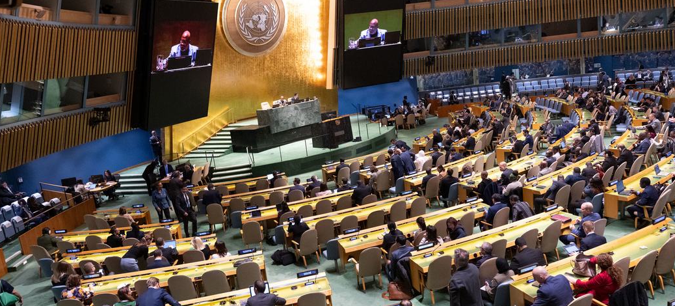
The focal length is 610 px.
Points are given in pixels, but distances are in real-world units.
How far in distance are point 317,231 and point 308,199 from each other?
8.70 ft

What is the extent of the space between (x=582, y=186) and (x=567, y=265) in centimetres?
441

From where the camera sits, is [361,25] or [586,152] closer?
[586,152]

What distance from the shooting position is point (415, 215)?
13.0m

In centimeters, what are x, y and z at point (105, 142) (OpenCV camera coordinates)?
(-866, -40, 2302)

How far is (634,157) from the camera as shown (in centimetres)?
1532

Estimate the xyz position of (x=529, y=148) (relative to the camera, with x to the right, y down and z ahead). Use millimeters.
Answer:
(6011, -153, 18941)

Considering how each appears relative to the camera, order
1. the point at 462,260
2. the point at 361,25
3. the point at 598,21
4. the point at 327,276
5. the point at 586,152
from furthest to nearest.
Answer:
the point at 598,21 > the point at 361,25 > the point at 586,152 > the point at 327,276 > the point at 462,260

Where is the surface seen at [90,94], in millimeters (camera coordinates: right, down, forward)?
(-7379, -1757, 18373)

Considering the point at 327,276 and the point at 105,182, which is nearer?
the point at 327,276

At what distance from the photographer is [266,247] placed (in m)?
13.5

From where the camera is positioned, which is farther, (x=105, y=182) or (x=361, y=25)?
(x=361, y=25)

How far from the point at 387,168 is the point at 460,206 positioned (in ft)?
17.9

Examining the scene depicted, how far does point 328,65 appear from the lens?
89.9 feet

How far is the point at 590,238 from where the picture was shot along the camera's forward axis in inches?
368

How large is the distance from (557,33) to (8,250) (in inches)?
1134

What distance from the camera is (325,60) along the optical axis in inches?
1184

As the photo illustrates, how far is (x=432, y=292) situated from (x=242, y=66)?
1924 centimetres

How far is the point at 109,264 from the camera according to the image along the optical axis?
11221 mm

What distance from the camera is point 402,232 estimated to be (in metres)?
11.2

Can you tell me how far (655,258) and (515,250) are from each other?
8.24 feet

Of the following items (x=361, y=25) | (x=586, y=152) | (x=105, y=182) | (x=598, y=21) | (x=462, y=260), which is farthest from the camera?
(x=598, y=21)

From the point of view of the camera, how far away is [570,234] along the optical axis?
409 inches
